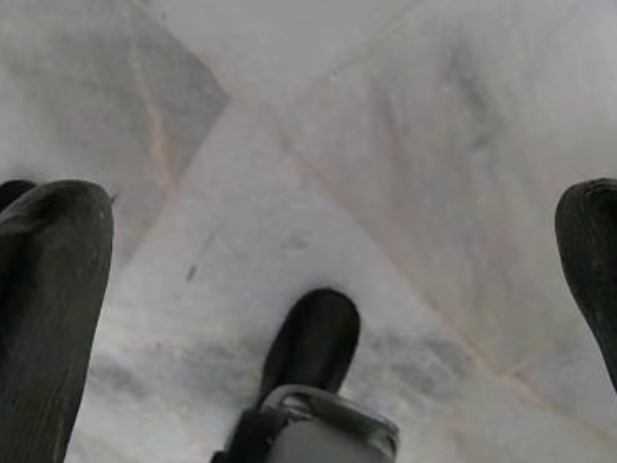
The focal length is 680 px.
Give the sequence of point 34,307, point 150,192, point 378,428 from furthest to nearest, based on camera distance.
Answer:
point 150,192
point 378,428
point 34,307

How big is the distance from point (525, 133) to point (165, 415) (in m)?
0.45

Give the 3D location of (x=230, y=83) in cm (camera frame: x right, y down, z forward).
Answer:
(-8.1, -15.2, 67.5)

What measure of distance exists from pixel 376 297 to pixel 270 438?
34.9 cm

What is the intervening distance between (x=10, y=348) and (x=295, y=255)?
2.021 feet

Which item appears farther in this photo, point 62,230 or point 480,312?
point 480,312

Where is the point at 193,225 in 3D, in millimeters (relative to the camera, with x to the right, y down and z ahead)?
(-118, -7, 677)

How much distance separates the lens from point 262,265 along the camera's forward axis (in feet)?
2.22

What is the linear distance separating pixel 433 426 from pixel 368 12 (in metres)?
0.41

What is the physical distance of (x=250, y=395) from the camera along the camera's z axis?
2.222 ft

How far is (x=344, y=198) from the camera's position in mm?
678

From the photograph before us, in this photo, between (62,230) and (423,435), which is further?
(423,435)

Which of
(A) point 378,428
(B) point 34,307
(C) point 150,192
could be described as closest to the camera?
(B) point 34,307

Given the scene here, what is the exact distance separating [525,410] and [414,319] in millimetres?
135

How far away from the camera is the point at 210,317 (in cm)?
67.9

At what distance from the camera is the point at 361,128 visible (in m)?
0.68

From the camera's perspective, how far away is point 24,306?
0.214 feet

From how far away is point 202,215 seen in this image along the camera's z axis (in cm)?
67.6

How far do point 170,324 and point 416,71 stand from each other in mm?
353

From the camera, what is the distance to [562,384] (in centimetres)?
69.3

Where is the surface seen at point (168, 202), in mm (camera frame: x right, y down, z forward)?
(-144, -31, 677)

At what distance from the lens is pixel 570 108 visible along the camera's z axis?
689 mm
